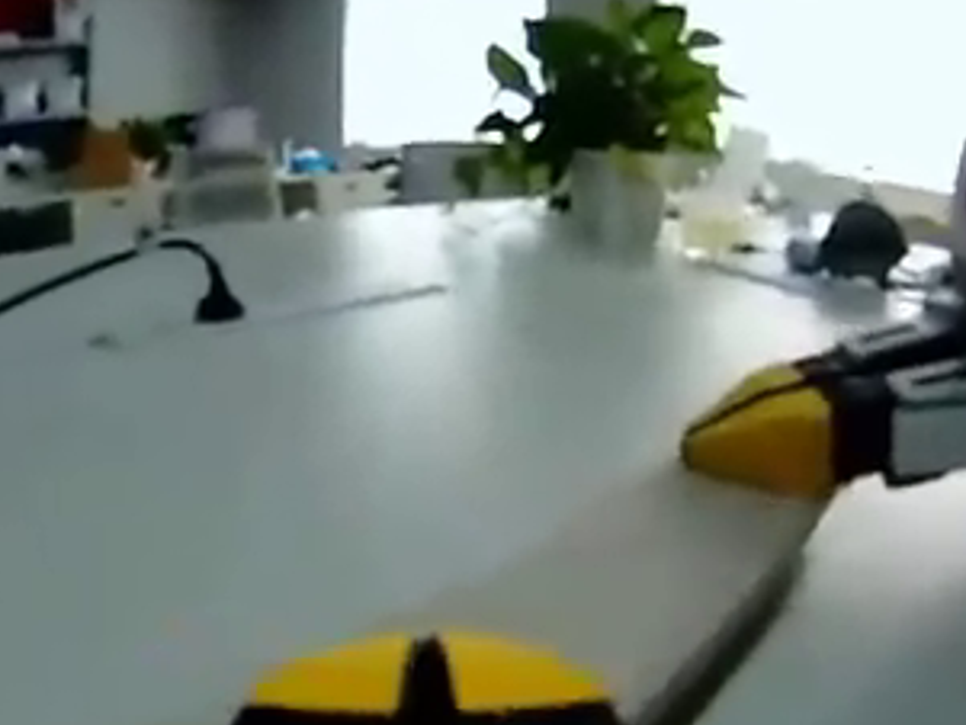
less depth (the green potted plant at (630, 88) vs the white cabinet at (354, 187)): green potted plant
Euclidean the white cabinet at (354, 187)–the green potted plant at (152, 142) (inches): 41
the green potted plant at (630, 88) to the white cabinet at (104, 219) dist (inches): 93
